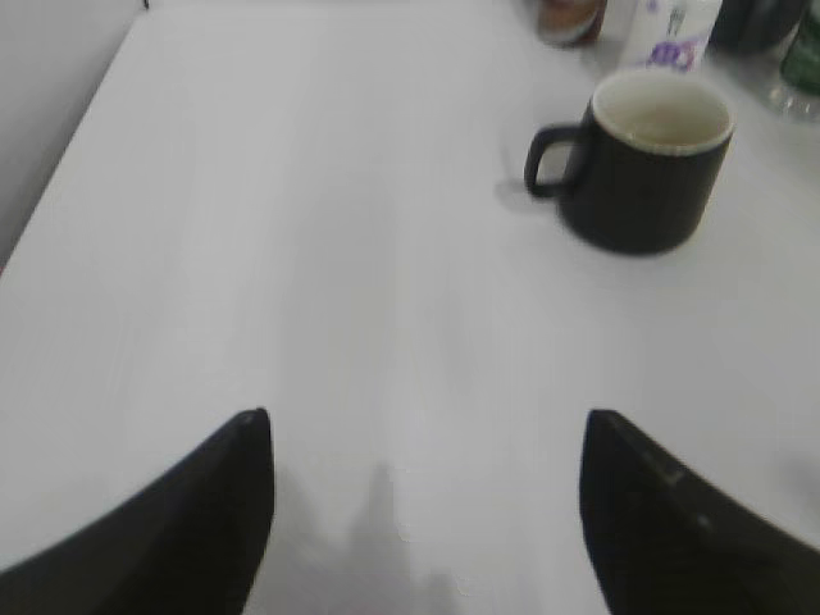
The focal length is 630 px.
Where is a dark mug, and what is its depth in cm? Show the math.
Location: (610, 204)
Edges: (593, 243), (657, 71)
Apparent span = √((657 − 593)² + (243 − 71)²) = 184 px
Real span ≈ 11.0 cm
Depth = focal length × real span / apparent span = 630 × 11.0 / 184 = 37.7 cm
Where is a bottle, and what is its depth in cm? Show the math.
Location: (568, 22)
Edges: (538, 23), (601, 23)
Apparent span = 601 − 538 = 63 px
Real span ≈ 5.3 cm
Depth = focal length × real span / apparent span = 630 × 5.3 / 63 = 53.0 cm
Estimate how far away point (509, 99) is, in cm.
51.2
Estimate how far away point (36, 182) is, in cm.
48.4
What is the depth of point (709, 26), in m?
0.45
